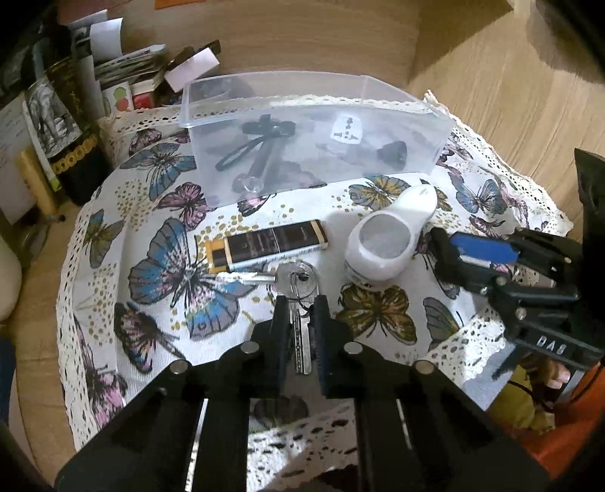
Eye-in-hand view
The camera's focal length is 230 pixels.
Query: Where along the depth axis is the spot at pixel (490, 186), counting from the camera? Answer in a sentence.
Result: The spot at pixel (490, 186) lies at roughly 220 mm from the camera.
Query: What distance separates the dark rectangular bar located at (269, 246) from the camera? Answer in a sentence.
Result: Relative to the camera, the dark rectangular bar located at (269, 246) sits at a depth of 141 mm.
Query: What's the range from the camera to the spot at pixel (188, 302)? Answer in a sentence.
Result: The spot at pixel (188, 302) sits 121 mm from the camera.
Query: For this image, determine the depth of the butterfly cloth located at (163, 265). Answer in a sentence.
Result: From the viewpoint of this photo, the butterfly cloth located at (163, 265) is 132 mm away.
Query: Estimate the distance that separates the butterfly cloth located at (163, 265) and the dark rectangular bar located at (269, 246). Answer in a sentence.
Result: The real-world distance between the butterfly cloth located at (163, 265) and the dark rectangular bar located at (269, 246) is approximately 72 mm.
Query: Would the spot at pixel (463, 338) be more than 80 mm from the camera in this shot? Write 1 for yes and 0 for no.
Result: 1
